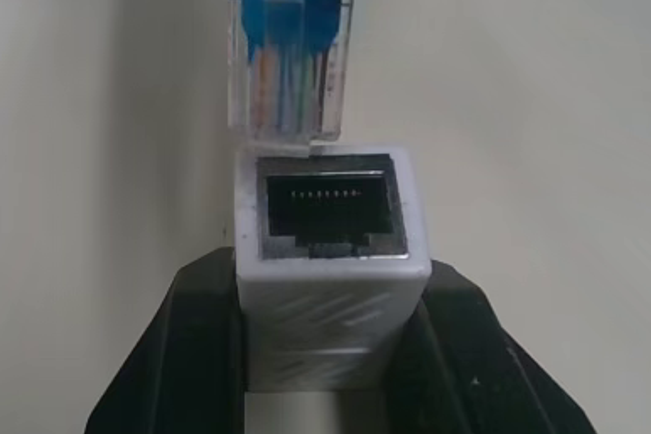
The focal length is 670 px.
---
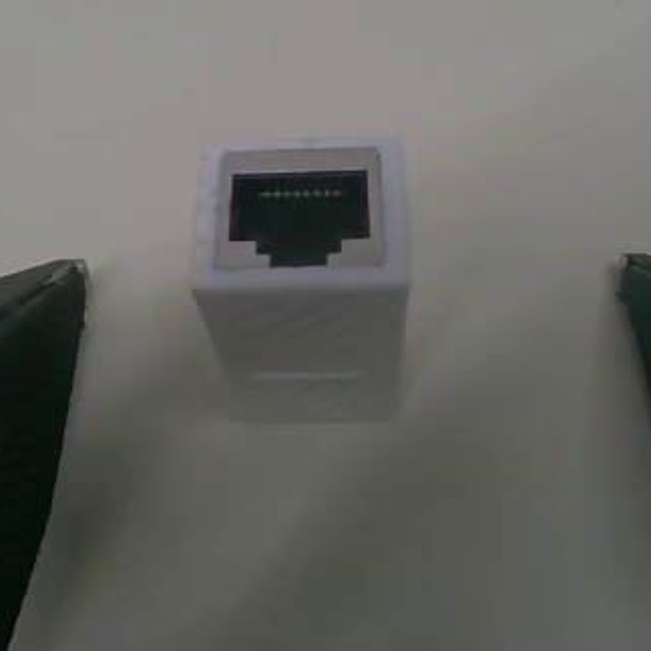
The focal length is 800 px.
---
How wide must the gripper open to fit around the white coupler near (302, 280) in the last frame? 2.0 cm
